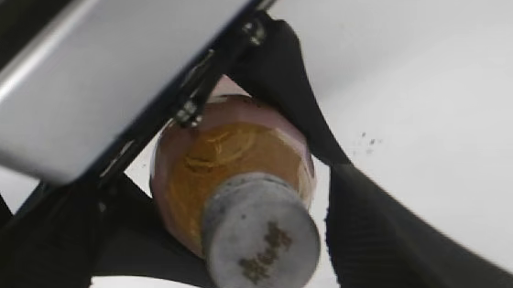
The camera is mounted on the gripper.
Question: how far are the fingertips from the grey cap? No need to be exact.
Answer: roughly 14 millimeters

